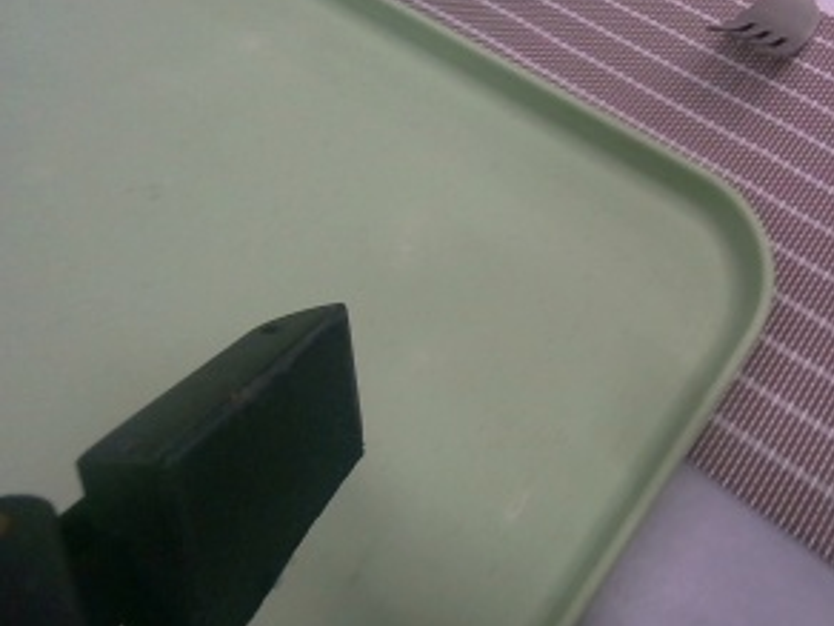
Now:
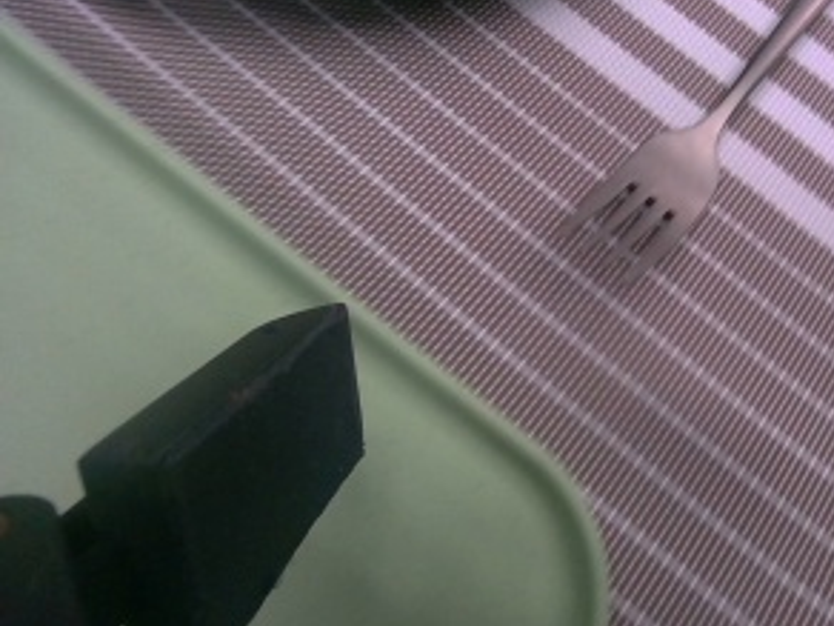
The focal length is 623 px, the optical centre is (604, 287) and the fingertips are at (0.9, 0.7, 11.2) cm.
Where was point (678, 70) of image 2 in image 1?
out of view
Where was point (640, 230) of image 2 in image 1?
[756, 54]
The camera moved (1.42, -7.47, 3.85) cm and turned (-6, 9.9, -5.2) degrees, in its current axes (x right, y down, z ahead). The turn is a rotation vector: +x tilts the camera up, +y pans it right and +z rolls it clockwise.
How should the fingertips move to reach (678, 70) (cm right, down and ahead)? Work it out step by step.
In image 1: out of view, so can't triangulate
Depth ≈ 17.1 cm
Right of the camera = (x − centre x) × depth ÷ focal length = (678 − 604) × 17.1 ÷ 623 = 2.0 cm
Down from the camera = (y − centre y) × depth ÷ focal length = (70 − 287) × 17.1 ÷ 623 = -6.0 cm
Offset = (right, down, depth) − fingertips = (2.0, -6.0, 17.1) − (0.9, 0.7, 11.2) = (1.1, -6.7, 5.9) cm
Is that point where the fingertips would close? no
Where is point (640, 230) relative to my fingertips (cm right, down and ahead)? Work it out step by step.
In image 1: (756, 54)
Lens distortion: small
With the camera's turn undone = (756, 54) rotated by (6, -9.9, 5.2) degrees = (673, -5)
Shift in y = -5 − 230 = -235 px
Pixels from centre = -5 − 287 = -292 px
Depth = (focal length × move down − pixels from centre × move ahead) ÷ shift = (623 × (-7.47) − (-292) × 3.85) ÷ (-235) = (-4653.81 − (-1124.2)) ÷ (-235) = -3529.61 ÷ (-235) = 15.0 cm
Right of the camera = (x − centre x) × depth ÷ focal length = (640 − 604) × 15.0 ÷ 623 = 0.9 cm
Down from the camera = (y − centre y) × depth ÷ focal length = (230 − 287) × 15.0 ÷ 623 = -1.4 cm
Offset = (right, down, depth) − fingertips = (0.9, -1.4, 15.0) − (0.9, 0.7, 11.2) = (0.0, -2.1, 3.8) cm
Is that point where the fingertips would close? no
